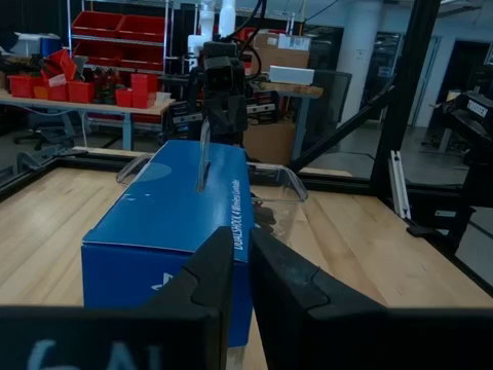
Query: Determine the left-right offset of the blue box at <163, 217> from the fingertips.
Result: left 3.4 cm
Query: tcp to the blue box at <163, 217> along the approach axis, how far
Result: 4.2 cm
